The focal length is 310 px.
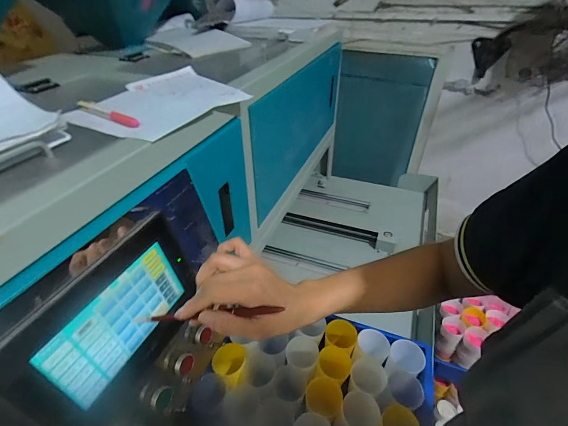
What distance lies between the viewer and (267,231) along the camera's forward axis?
0.957 meters

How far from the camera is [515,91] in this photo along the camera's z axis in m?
1.311

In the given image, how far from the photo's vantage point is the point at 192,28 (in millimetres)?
829

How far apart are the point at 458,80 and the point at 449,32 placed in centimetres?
21.3

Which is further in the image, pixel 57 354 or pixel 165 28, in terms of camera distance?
pixel 165 28

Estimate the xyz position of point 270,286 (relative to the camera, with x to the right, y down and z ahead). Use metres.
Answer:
(-0.014, 0.074, 0.315)

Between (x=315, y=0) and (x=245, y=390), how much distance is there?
1435mm

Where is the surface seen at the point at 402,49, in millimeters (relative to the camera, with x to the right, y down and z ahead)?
(501, -692, 1312)

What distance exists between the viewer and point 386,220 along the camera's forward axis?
1.313 metres

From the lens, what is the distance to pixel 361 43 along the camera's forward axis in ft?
4.322

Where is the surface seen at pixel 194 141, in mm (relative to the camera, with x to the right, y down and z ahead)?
(-135, -109, 472)

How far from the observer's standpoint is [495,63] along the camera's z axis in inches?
49.40

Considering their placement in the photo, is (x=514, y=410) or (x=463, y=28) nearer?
(x=514, y=410)

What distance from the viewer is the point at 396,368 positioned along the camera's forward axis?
0.580 meters

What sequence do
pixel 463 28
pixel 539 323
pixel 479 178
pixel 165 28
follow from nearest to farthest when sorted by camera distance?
pixel 539 323 < pixel 165 28 < pixel 463 28 < pixel 479 178

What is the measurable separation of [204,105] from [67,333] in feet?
1.137

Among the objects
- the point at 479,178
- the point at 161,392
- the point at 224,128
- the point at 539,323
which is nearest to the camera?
the point at 539,323

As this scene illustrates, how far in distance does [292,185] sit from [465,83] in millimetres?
1036

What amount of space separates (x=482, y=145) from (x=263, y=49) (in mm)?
1222

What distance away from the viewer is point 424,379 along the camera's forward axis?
56.0cm

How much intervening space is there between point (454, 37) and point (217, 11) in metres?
0.978

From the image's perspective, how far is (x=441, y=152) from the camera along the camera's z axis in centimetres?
156.1

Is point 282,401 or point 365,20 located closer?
point 282,401
